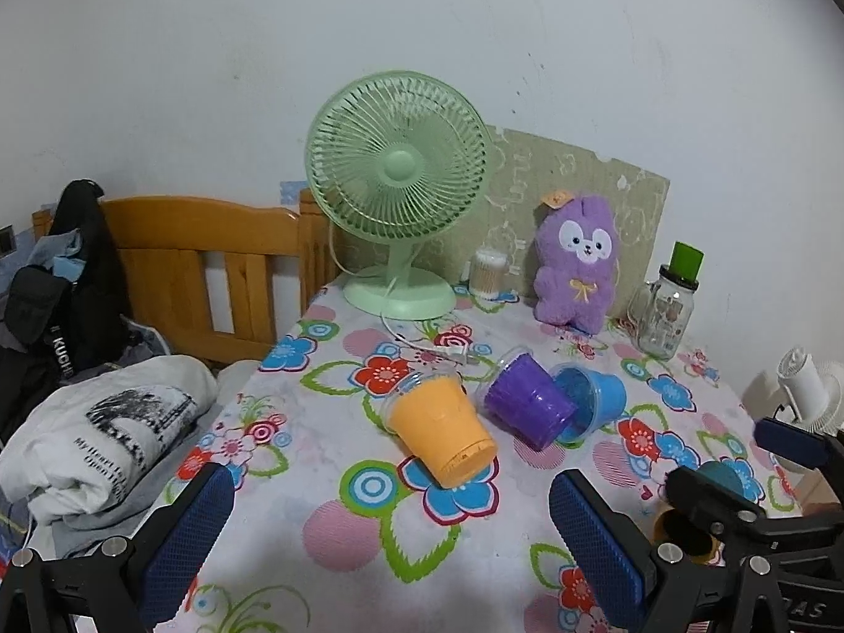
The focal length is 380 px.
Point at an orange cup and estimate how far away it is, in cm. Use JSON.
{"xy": [428, 409], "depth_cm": 28.5}
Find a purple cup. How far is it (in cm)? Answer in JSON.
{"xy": [517, 393], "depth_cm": 31.8}
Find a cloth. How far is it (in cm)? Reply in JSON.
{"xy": [81, 451], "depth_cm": 32.2}
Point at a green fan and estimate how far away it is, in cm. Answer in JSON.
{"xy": [397, 146], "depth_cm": 36.8}
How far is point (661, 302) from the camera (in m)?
0.471
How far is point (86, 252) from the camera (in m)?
0.557
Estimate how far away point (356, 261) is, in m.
0.672
